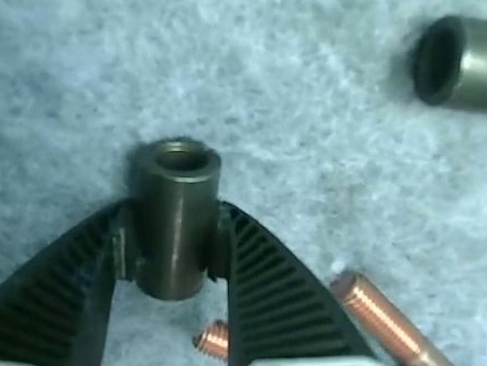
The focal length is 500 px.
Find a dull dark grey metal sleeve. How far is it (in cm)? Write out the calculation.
Position in the image: (466, 55)
Edges: (463, 107), (471, 18)
Size in the image = √((471 − 463)² + (107 − 18)²) = 89 px
True size ≈ 1.6 cm
Distance = focal length × true size ÷ size in the image = 500 × 1.6 ÷ 89 = 9.0 cm
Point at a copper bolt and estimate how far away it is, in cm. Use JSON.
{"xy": [380, 318], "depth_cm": 12.6}
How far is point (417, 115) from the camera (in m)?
0.108
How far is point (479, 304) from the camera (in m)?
0.131
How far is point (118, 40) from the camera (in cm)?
10.3
